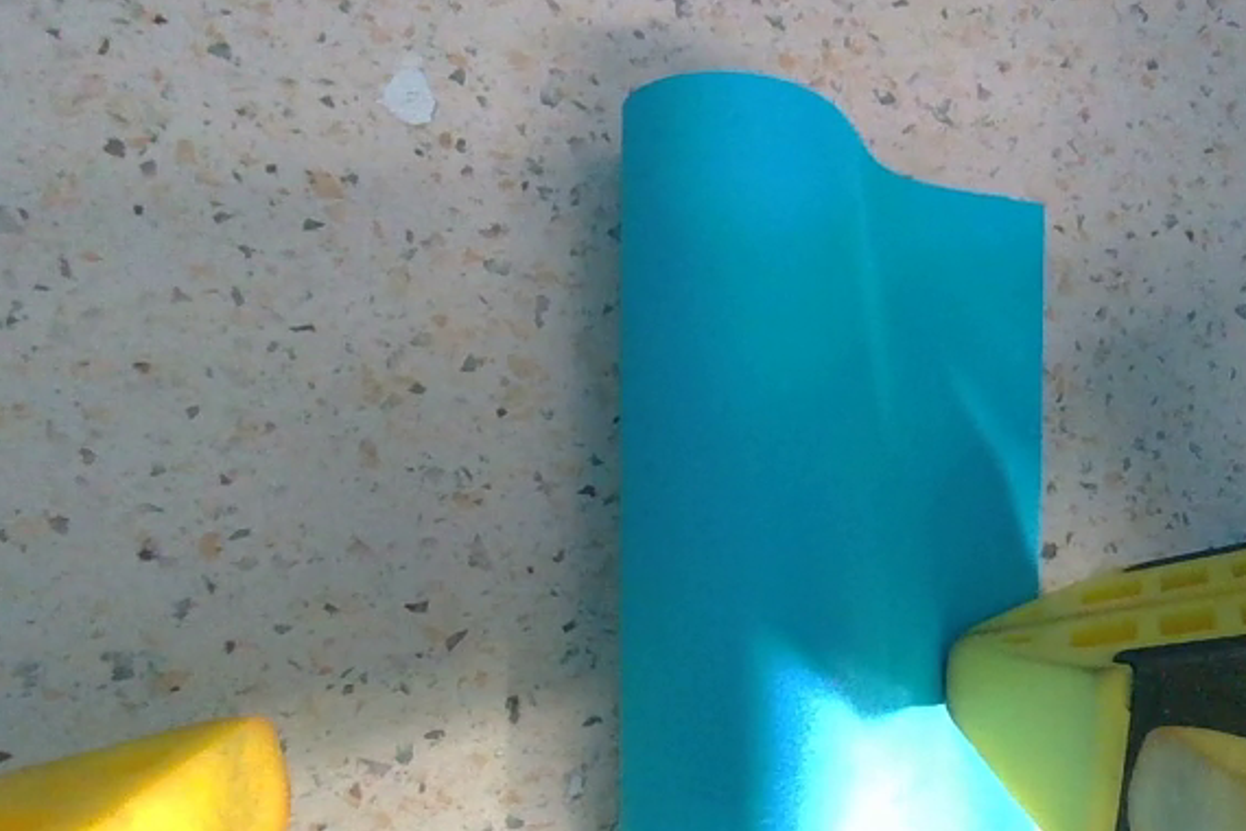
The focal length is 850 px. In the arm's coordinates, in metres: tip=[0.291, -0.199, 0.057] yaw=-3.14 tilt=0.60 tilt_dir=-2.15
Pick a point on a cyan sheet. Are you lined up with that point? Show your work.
Cyan sheet: pixel (831, 315)
Spot straight below the gripper: (612, 684)
Error right in the picture ≈ 0.030 m
Error up in the picture ≈ 0.056 m
Picture right, in the arm's axes = (cos(yaw), sin(yaw)) = (cos(-3.14), sin(-3.14)) = (-1.000, -0.002)
Picture up, in the arm's axes = (-sin(yaw), cos(yaw)) = (0.002, -1.000)
Move = error right · picture right + error up · picture up = 0.030 · (-1.000, -0.002) + 0.056 · (0.002, -1.000) = (-0.030, -0.056) m
New position = tip + move = (0.291, -0.199) + (-0.030, -0.056) = (0.261, -0.255) m
Distance to move = √((-0.030)² + (-0.056)²) = 0.064 m
Lined up (within 0.02 m)? 0.064 ≥ 0.02, so no
